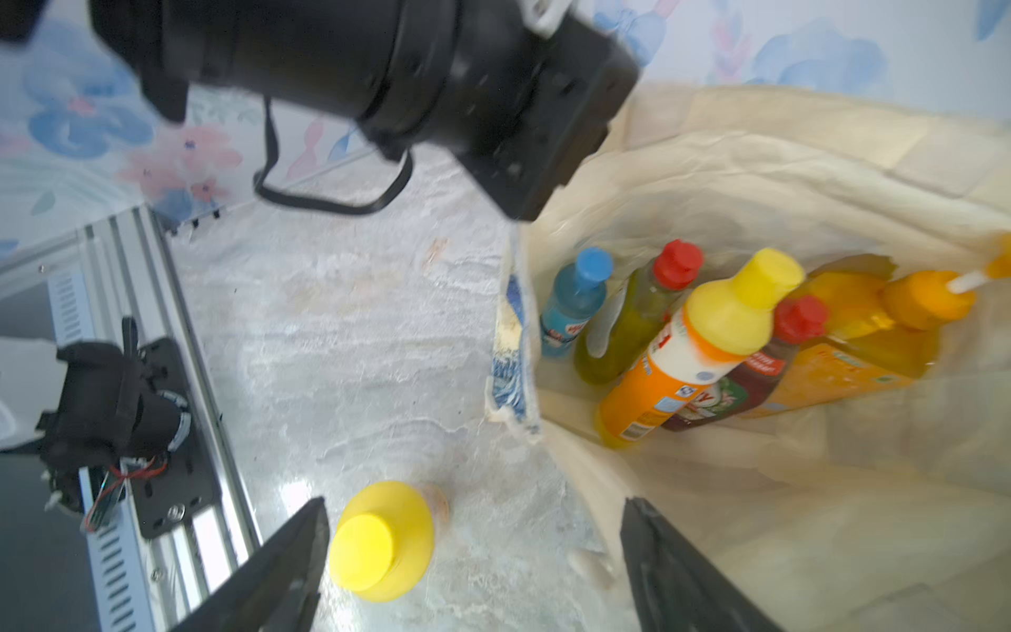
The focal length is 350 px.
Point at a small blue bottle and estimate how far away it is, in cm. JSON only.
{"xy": [581, 293], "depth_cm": 31.8}
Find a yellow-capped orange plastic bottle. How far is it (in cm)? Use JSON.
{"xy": [717, 330], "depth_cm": 24.0}
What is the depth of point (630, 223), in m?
0.30
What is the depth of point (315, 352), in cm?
44.6
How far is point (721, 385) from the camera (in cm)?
30.8
